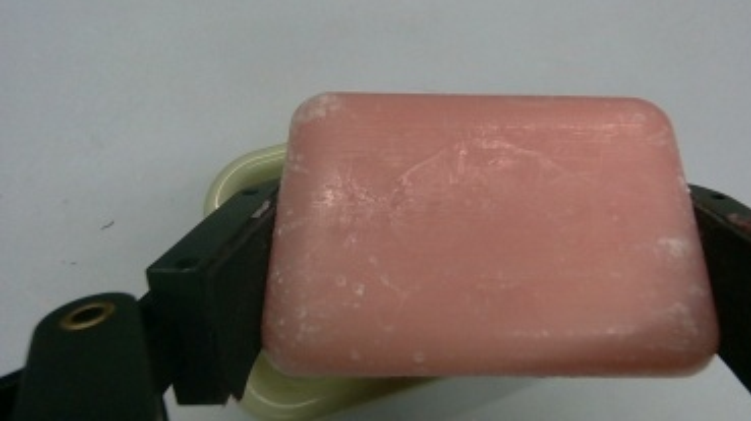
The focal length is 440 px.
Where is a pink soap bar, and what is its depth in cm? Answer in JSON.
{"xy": [487, 247], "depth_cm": 7.4}
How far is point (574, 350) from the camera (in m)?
0.069
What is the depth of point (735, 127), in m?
0.202
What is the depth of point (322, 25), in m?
0.210
